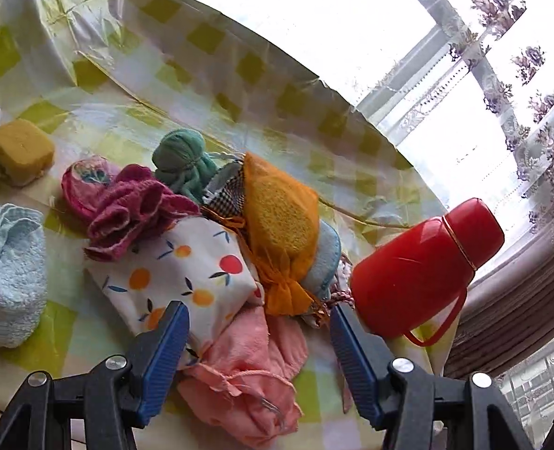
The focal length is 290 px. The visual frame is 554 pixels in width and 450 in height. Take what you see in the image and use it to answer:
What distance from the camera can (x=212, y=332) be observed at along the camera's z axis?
0.569 ft

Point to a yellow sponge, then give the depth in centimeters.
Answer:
[22, 151], 16.3 centimeters

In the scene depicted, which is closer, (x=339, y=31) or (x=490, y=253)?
(x=490, y=253)

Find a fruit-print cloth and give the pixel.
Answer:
[179, 279]

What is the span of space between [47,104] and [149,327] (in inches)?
11.73

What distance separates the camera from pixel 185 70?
0.441 m

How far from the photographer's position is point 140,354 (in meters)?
0.076

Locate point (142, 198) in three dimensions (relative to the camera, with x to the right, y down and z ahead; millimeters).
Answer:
(-87, -18, 173)

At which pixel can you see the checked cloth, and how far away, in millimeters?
(85, 130), 266 millimeters

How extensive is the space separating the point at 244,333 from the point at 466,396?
0.508ft

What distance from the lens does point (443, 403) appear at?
6.1 centimetres

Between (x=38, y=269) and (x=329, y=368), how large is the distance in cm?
28.4

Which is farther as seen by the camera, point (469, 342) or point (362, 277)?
point (469, 342)

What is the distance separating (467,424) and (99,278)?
0.218 meters

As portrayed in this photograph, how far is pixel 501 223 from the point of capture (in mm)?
975

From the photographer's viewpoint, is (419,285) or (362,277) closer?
(419,285)

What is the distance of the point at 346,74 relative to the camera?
0.657 meters

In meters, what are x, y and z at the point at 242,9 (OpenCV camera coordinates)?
(-0.069, -0.493, 0.521)

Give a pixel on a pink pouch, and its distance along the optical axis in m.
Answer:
[249,382], 0.160 m

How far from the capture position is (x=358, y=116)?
608 mm

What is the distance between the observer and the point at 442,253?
0.323m
